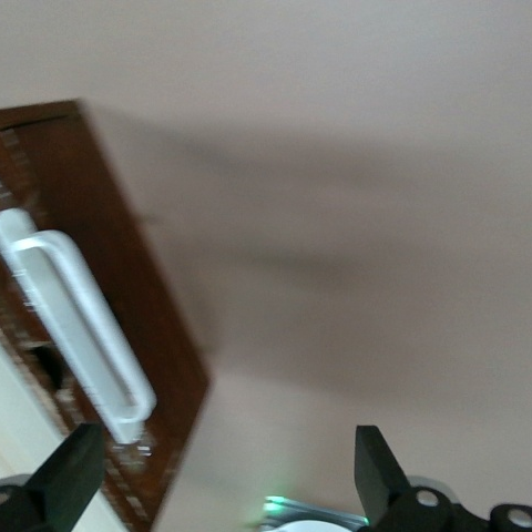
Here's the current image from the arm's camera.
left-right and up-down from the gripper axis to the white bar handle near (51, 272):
Left 0.140 meters, then up 0.026 meters.
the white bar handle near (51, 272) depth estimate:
0.317 meters.
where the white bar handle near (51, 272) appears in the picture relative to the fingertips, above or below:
Above.
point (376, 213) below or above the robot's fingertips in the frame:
Above.
